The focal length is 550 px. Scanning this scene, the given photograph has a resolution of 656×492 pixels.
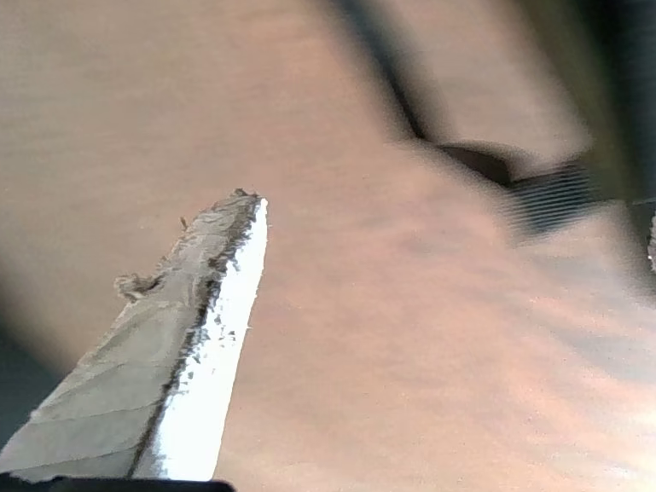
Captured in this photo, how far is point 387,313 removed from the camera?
47.2 cm

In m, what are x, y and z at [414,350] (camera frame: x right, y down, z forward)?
(0.079, 0.094, 0.492)

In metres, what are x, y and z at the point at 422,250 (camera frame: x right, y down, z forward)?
(0.075, 0.003, 0.425)

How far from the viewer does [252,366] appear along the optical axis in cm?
55.0

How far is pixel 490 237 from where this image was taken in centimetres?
40.3

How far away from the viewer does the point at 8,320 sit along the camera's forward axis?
58.9 centimetres

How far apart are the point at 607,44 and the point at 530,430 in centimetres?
37.6

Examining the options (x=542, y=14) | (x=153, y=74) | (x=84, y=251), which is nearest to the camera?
(x=542, y=14)

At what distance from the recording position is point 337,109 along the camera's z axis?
1.236 ft

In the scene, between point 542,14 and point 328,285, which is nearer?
point 542,14

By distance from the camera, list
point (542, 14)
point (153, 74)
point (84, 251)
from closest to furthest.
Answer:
point (542, 14) → point (153, 74) → point (84, 251)

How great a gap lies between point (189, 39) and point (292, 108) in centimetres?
7.7

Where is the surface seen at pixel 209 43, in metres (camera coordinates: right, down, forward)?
(-0.075, -0.132, 0.374)

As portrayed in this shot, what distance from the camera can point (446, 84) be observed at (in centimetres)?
34.5

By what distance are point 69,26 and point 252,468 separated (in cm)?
49.2

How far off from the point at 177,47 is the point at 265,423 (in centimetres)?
38.7

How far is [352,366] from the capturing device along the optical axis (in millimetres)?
522

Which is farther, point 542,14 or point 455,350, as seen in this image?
point 455,350

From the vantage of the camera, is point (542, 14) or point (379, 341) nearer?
point (542, 14)

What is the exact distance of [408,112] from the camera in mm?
364

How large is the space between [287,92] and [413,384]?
296 mm

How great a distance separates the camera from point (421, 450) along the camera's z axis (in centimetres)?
57.3

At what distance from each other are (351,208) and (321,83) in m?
0.10
